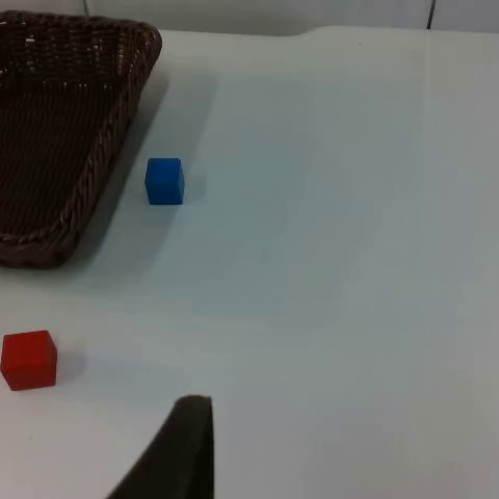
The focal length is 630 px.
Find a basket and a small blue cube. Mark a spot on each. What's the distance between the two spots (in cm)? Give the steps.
Basket: at (111, 146), depth ~ 52.7 cm
Small blue cube: at (165, 181), depth ~ 52.7 cm
Offset across the image ~ 5.3 cm
Depth offset = 52.7 - 52.7 = 0.0 cm
Distance = sqrt(offset across the image**2 + depth offset**2) = sqrt(5.3**2 + 0.0**2) = 5.3 cm
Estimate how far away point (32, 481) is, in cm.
39.4
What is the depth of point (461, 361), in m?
0.441
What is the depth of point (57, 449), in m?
0.407
